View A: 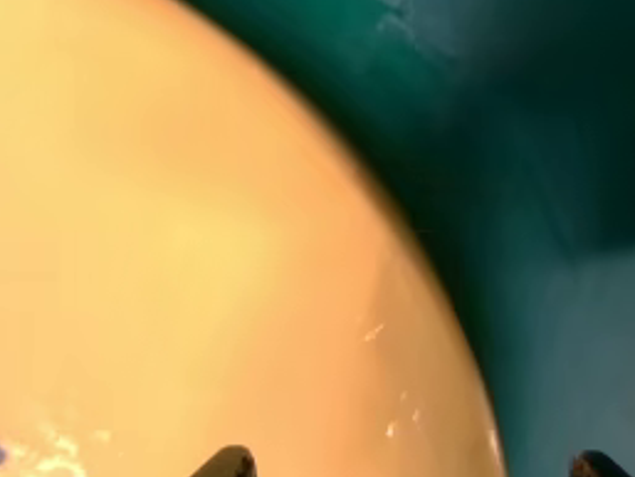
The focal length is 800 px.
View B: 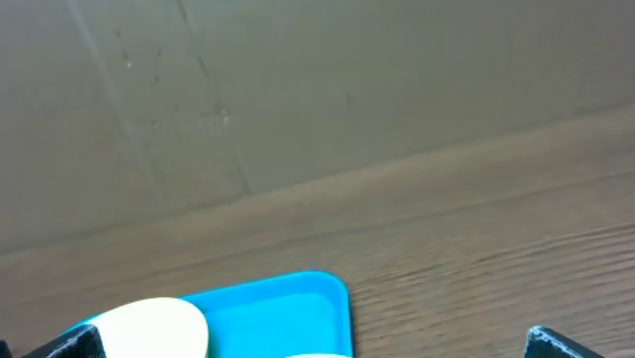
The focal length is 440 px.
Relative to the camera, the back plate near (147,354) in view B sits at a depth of 38.5 cm.
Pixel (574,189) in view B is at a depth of 44.9 cm.
